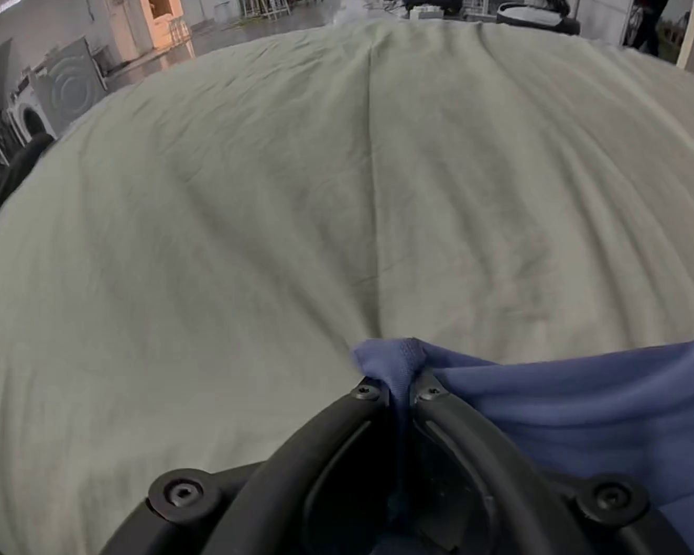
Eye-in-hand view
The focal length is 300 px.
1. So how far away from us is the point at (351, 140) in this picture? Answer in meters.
0.189 m
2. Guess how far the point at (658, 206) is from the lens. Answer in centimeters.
12.0 cm
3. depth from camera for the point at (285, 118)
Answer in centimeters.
22.5 cm
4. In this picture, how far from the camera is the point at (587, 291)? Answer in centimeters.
10.6 cm
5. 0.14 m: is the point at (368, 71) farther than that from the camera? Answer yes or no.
yes
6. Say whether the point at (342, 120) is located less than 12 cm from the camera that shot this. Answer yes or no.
no
